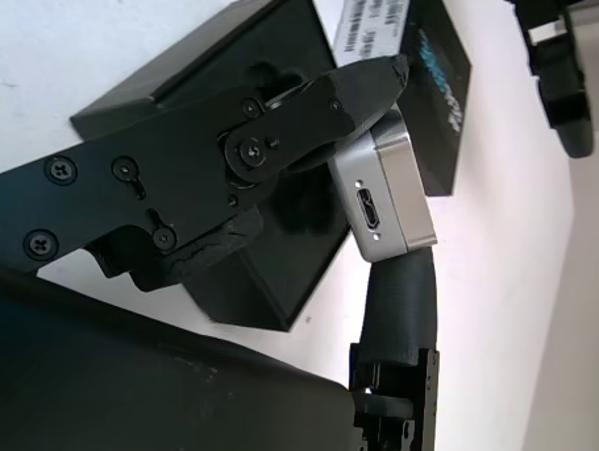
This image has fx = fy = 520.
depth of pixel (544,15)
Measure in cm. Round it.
28 cm.

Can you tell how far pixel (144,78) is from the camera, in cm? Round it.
Close to 15 cm.

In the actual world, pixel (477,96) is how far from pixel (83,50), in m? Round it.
My estimate is 0.39 m.

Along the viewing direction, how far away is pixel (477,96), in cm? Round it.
Its depth is about 47 cm.

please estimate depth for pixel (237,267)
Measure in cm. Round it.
The camera is 17 cm from pixel (237,267).

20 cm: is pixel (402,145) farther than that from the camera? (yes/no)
no

